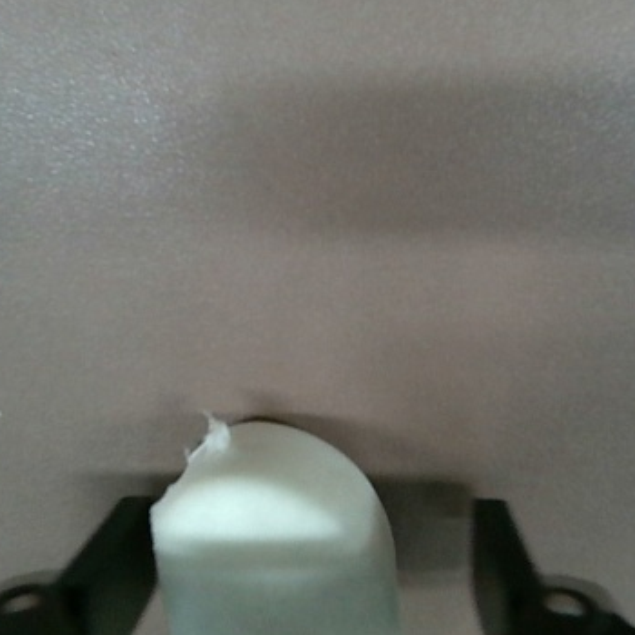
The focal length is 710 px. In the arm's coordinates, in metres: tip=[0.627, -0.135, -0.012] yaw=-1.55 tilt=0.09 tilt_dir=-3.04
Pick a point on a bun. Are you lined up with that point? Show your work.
Bun: at (280, 572)
Where the gripper would land: (311, 553)
Error right in the image: about -0.003 m
Error up in the image: about 0.018 m, ignoring height (the point only appears below the landing spot because of the viewpoint)
Image right, in the arm's axes = (cos(yaw), sin(yaw)) = (cos(-1.55), sin(-1.55)) = (0.021, -1.000)
Image up, in the arm's axes = (-sin(yaw), cos(yaw)) = (1.000, 0.021)
Move = error right * image right + error up * image up = -0.003 * (0.021, -1.000) + 0.018 * (1.000, 0.021) = (0.018, 0.003) m
Goal = tip + move = (0.627, -0.135) + (0.018, 0.003) = (0.645, -0.132) m
Length of the move = sqrt(0.018^2 + 0.003^2) = 0.018 m
Lined up (within 0.02 m)? 0.018 < 0.02, so yes
